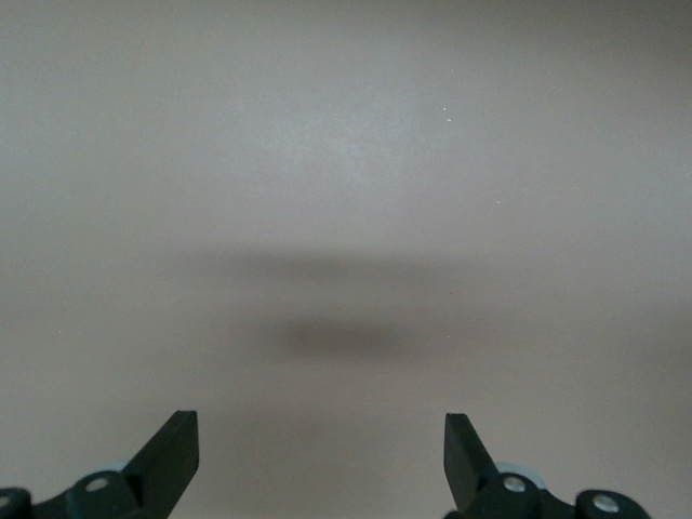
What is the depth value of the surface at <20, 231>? 44.9 cm
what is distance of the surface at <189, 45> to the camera 42.1 cm
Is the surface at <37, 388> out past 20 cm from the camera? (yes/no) Yes
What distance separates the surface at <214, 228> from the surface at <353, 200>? 15.1 cm
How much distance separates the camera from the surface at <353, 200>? 44.7 cm
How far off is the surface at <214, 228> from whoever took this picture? 44.8 cm
